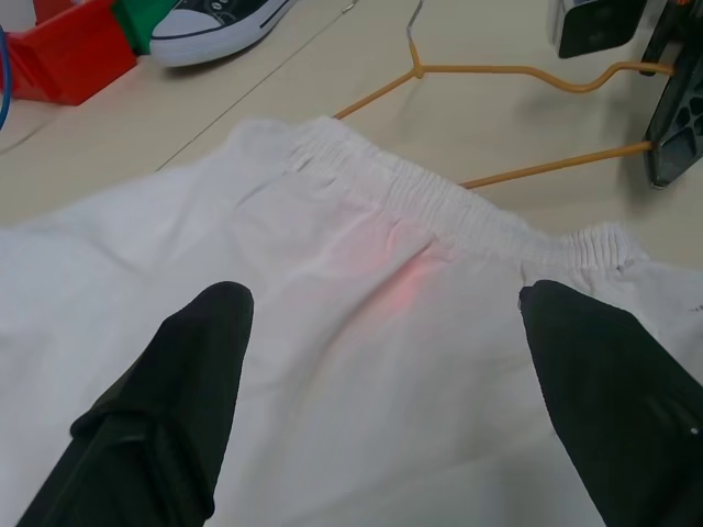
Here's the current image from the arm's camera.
Give me the depth of the surface at column 477, row 434. No need to be exact. Say it as you would aloud. fifteen centimetres
In three-dimensional space, how far apart are the surface at column 600, row 283 and the surface at column 200, row 500? No need to be exact. Say it as you would aloud. eighteen centimetres
Which one's further back, the surface at column 205, row 142 or the surface at column 200, row 500? the surface at column 205, row 142
What's the depth of the surface at column 689, row 49 in this frame? No need to be exact. Say it as you would aloud. nineteen centimetres
How far does the surface at column 600, row 283 lie from the point of view of this shot? No need to be exact. Say it as you would aloud. eighteen centimetres
Which is closer to the camera if you compare the surface at column 454, row 255 and the surface at column 93, row 262? the surface at column 454, row 255
